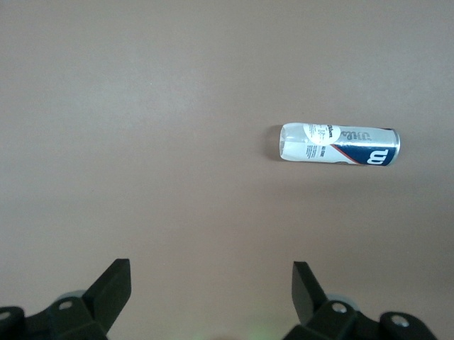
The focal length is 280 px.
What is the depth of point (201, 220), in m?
0.623
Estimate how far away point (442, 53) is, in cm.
53.8
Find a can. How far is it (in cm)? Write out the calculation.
Location: (339, 144)
Edge pixels: (338, 163), (340, 126)
Apparent size = √((340 - 338)² + (163 - 126)²) = 37 px
Real size ≈ 7.0 cm
Depth = focal length × real size / apparent size = 280 × 7.0 / 37 = 53.0 cm
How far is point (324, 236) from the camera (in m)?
0.621
